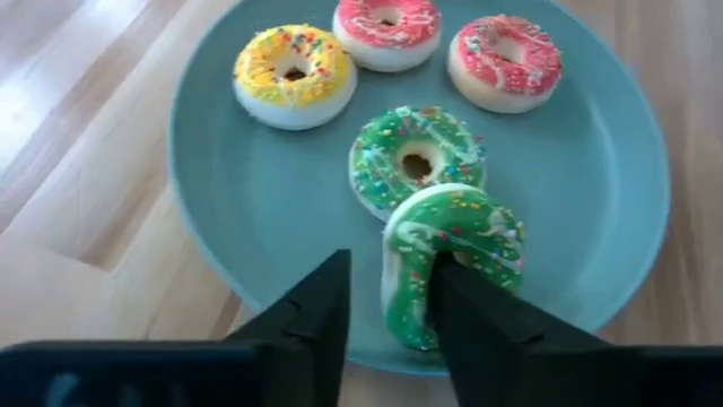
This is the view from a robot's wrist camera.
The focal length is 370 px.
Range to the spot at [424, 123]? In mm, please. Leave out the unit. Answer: 134
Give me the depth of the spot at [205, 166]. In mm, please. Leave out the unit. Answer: 136
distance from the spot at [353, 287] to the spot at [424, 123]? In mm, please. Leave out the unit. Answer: 64
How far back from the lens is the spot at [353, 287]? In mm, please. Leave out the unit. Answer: 122
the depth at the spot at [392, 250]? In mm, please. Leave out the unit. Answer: 98
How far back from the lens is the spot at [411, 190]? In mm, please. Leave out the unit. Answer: 127
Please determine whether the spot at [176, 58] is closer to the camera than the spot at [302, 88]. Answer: No.
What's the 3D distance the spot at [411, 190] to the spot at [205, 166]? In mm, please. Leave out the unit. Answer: 77
